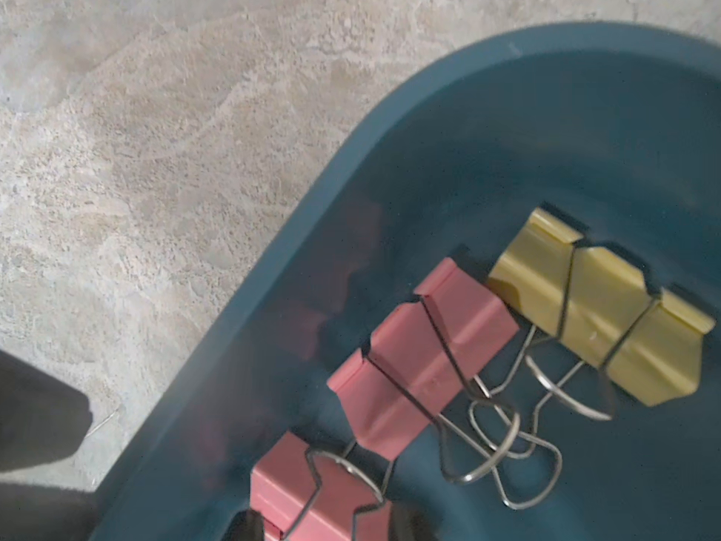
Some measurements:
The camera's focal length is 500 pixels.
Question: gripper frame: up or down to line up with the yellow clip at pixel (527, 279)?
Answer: Up

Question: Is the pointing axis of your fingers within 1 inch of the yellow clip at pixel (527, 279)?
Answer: No

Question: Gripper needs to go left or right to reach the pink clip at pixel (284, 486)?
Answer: left

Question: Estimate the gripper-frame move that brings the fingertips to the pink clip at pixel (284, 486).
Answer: 12 mm to the left / 30 mm down / 33 mm forward

